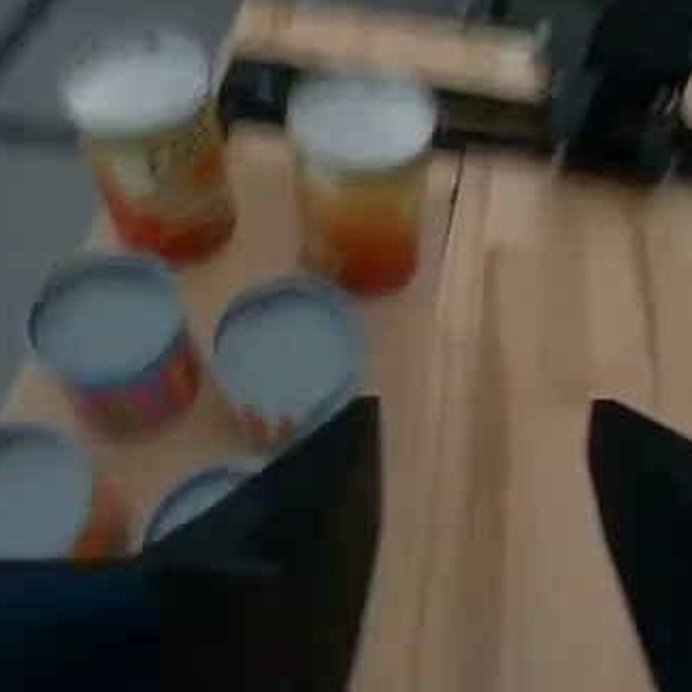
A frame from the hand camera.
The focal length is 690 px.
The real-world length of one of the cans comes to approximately 8.1 centimeters.
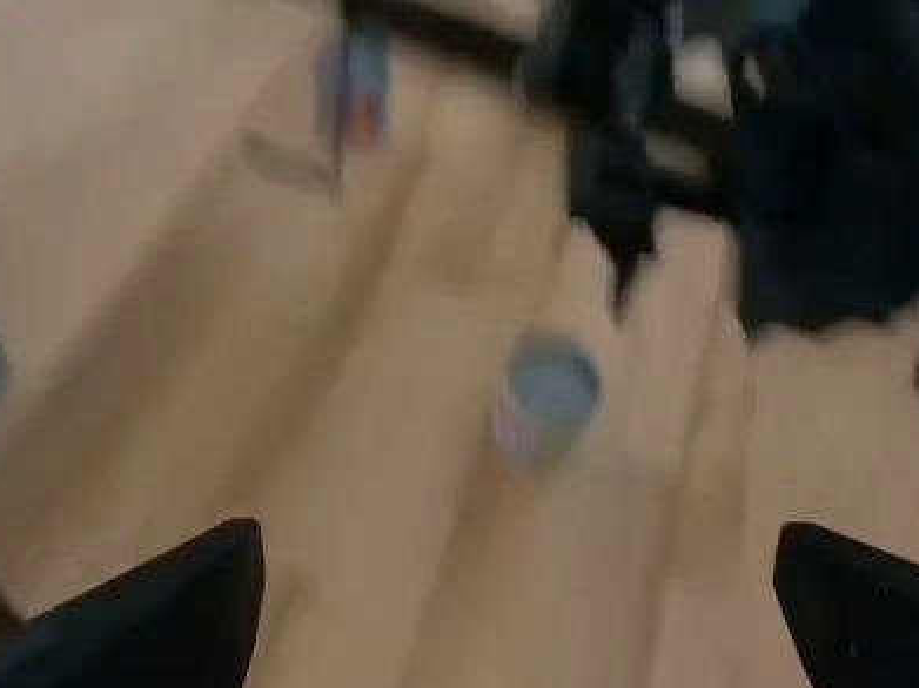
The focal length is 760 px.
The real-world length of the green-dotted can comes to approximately 8.8 centimeters.
